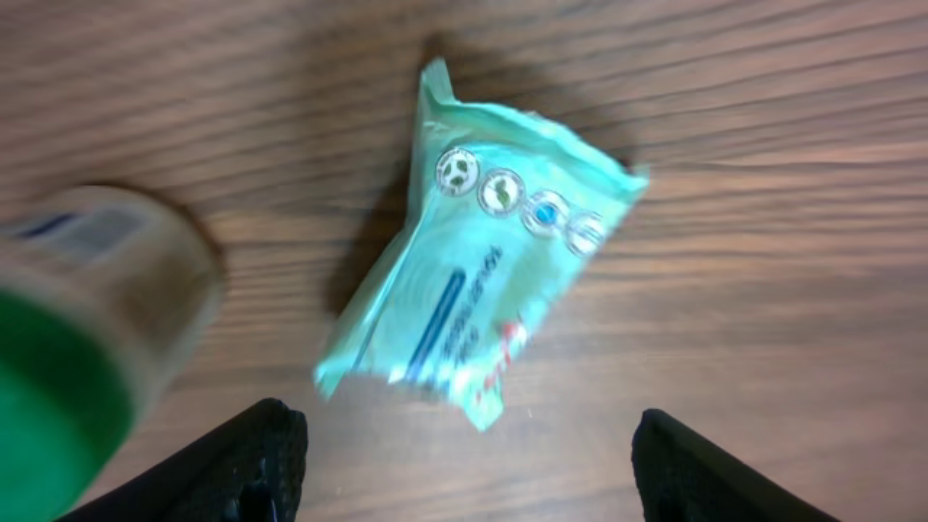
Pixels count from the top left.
If the teal wipes pack at x=524, y=196 and the barcode label at x=92, y=237 were packed in a box in reverse order from how the photo shows them, which side would the barcode label at x=92, y=237 be on, right or left?
right
If you extend the line from the green round lid at x=65, y=406 through the teal wipes pack at x=524, y=196 beyond the teal wipes pack at x=524, y=196, does it keep heading left or right horizontally?
right
If the barcode label at x=92, y=237 were pushed sideways toward the image's nearest edge, would it go left or right?
left
Is the gripper's left side, from the camera's view, the side facing the green round lid at x=65, y=406?
yes
